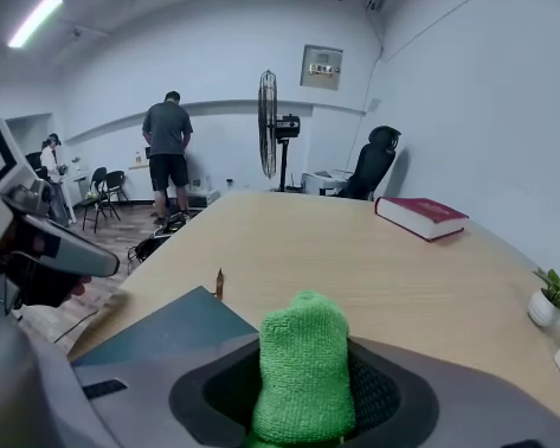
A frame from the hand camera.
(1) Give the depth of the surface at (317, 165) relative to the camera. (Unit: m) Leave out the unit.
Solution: 2.280
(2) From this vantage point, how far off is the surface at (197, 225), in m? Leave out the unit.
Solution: 0.334
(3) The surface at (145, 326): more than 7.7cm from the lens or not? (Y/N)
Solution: Y
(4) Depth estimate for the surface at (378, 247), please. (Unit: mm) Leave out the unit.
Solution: 278
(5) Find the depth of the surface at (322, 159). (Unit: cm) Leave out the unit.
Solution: 223.9
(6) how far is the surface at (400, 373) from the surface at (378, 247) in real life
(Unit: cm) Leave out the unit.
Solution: 26.2
